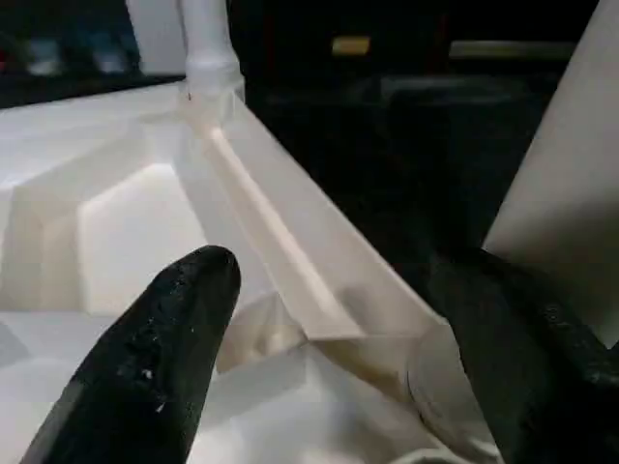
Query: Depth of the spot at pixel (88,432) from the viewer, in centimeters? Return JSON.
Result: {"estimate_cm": 5.0}
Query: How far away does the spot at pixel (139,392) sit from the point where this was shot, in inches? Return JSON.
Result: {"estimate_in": 2.2}
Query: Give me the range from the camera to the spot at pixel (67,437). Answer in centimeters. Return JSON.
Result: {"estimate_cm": 4.9}
